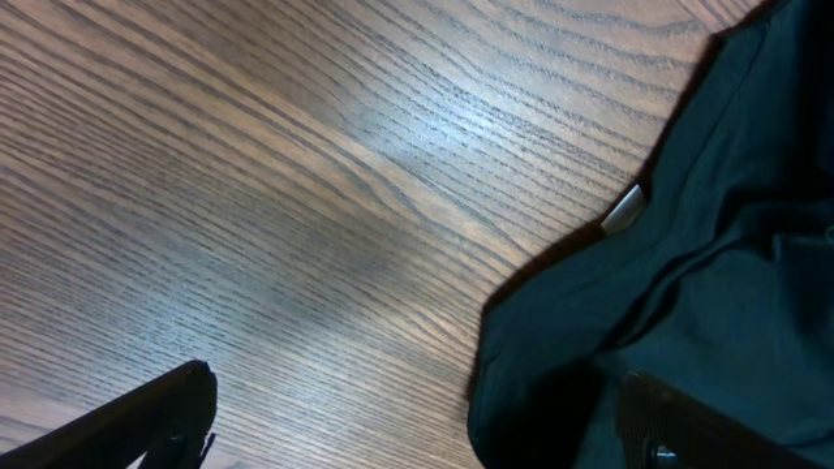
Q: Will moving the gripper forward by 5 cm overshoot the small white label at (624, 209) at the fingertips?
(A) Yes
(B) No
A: B
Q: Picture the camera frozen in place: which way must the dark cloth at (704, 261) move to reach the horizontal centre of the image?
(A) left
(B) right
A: A
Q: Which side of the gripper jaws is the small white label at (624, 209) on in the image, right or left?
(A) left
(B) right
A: B
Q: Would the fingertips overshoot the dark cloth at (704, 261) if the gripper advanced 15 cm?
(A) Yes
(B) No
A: A
